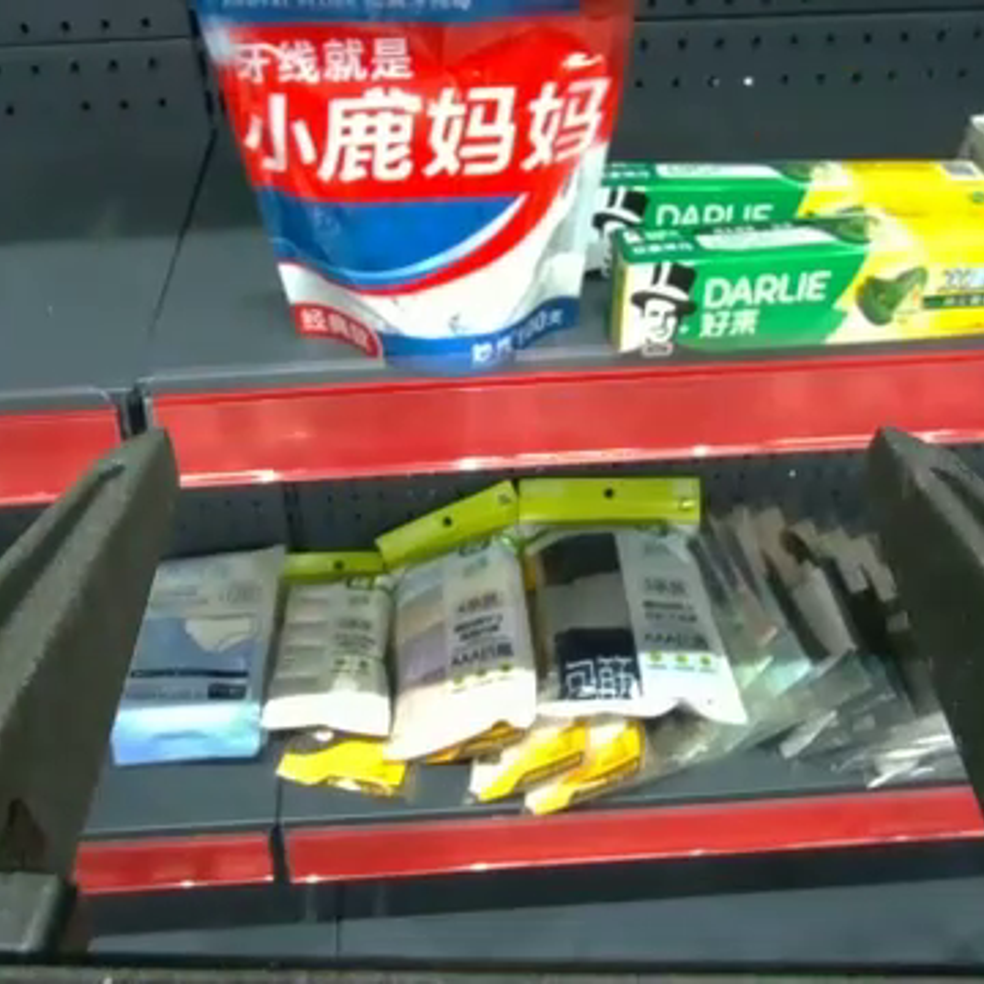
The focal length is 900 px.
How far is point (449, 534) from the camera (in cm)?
79.9
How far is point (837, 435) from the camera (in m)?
0.397
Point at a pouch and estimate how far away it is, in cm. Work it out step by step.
Pixel: (414, 165)
Opposite edges: (252, 184), (599, 184)
Span in the image = 599 - 252 = 347 px
Real span ≈ 13.2 cm
Depth = focal length · real span / span in the image = 900 · 13.2 / 347 = 34.2 cm
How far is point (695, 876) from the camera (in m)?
0.967
